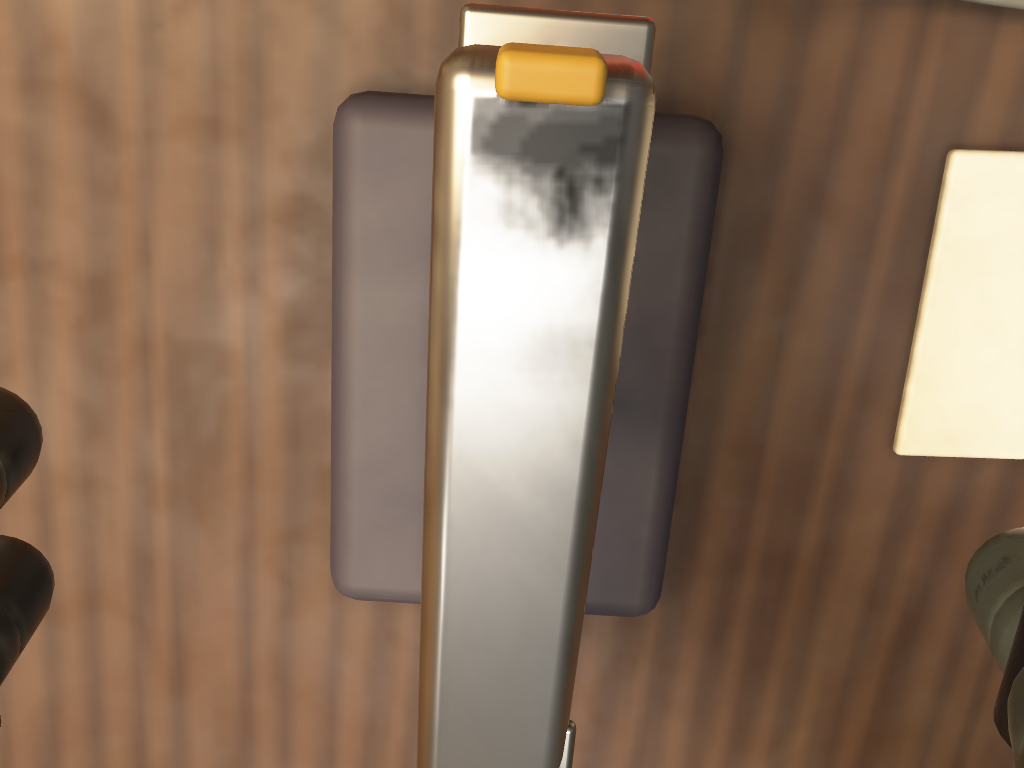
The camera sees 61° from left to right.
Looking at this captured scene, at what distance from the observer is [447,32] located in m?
0.245

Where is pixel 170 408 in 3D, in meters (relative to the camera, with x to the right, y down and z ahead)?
(-0.109, 0.008, 0.280)

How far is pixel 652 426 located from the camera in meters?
0.263

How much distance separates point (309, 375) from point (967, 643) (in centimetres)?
24.4

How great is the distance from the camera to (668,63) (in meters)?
0.247

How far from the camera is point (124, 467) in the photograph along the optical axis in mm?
287

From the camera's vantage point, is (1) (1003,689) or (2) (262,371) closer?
(1) (1003,689)

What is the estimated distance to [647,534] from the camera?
274mm

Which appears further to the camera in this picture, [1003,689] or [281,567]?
[281,567]

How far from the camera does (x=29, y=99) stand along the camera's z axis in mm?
251

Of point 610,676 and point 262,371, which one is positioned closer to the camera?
point 262,371

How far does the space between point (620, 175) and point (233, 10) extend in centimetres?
15.5

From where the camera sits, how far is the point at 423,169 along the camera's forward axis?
0.239 metres

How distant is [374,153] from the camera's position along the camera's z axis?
238 millimetres

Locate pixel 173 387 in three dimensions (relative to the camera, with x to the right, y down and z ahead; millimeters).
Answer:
(-107, 1, 278)

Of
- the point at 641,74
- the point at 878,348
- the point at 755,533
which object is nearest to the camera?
the point at 641,74

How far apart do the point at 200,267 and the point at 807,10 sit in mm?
191

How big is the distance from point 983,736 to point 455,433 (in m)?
0.267

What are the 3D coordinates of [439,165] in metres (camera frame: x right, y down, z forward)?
(-0.012, -0.036, 0.144)

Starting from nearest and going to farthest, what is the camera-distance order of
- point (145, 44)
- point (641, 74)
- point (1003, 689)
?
point (1003, 689)
point (641, 74)
point (145, 44)

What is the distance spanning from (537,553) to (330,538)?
0.126 metres

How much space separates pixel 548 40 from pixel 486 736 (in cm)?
15.1

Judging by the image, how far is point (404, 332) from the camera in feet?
0.832
